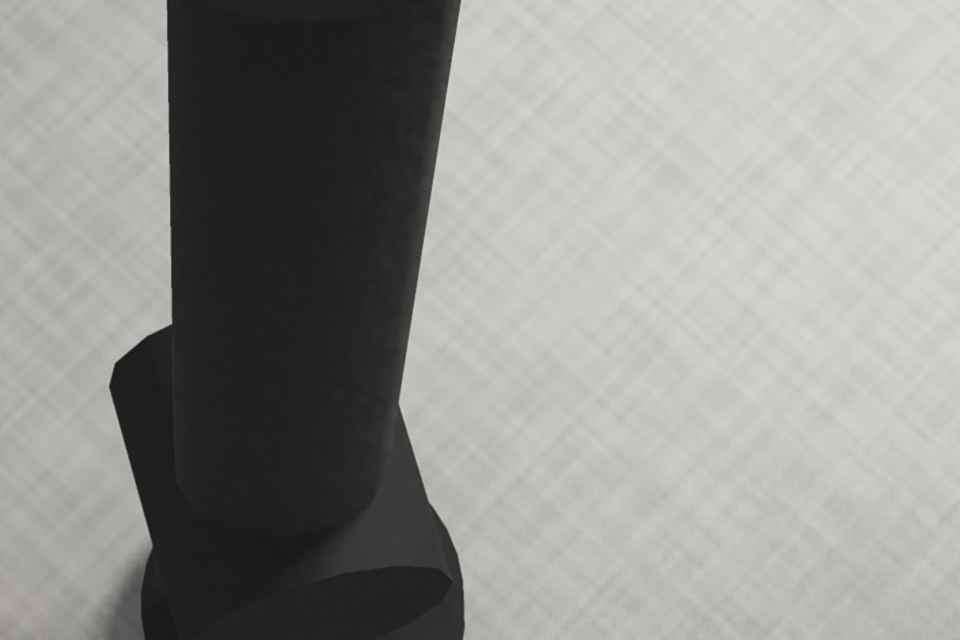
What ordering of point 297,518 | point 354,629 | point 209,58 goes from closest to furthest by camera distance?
point 209,58 → point 297,518 → point 354,629

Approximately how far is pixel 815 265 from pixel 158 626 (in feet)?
0.959

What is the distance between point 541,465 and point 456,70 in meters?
0.168

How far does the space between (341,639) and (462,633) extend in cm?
13.6

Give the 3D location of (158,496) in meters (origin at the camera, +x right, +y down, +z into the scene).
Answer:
(-0.103, 0.057, 1.118)

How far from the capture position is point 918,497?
1.316 metres

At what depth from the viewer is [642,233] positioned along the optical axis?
1355 mm

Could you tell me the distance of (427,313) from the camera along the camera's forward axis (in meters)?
1.344

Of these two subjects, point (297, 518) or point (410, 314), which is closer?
point (410, 314)

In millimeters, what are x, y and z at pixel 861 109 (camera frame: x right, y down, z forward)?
(150, -83, 1372)

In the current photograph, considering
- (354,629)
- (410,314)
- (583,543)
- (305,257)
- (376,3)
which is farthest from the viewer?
(583,543)

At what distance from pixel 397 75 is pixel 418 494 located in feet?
1.142

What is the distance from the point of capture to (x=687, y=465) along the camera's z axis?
132.1cm

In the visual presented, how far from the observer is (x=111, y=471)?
1.322 m

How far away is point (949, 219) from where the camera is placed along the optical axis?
1.356 metres

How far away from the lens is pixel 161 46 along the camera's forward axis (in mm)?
1384

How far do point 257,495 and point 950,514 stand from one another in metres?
0.359

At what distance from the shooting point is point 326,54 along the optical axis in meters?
0.771

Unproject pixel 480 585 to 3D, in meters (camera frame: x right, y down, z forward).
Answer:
(0.000, 0.099, 1.305)

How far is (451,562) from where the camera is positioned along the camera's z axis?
4.177 feet

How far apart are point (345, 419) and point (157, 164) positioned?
1.273 ft

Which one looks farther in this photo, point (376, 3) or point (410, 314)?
point (410, 314)
